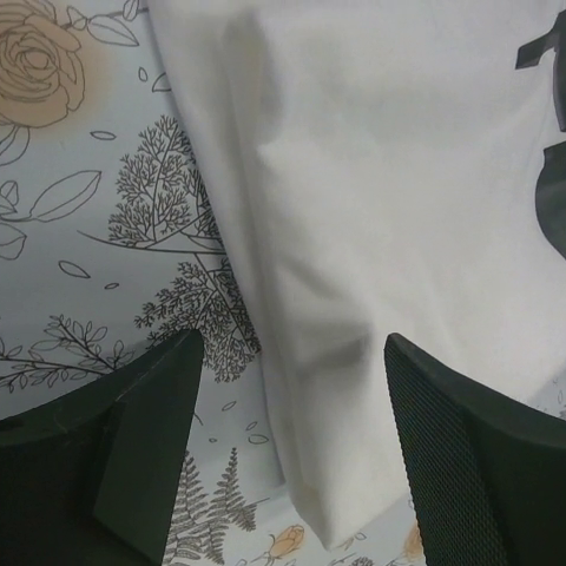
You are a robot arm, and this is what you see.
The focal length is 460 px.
Question: Estimate how far the cloth at x=369, y=138 sits to the left or right of the gripper tips.
A) 0.9 in right
B) 0.9 in left
Answer: A

Question: Quick check: fingertips to the cloth at x=369, y=138, along the approach axis, how far?
A) 2.6 in
B) 1.3 in
Answer: B

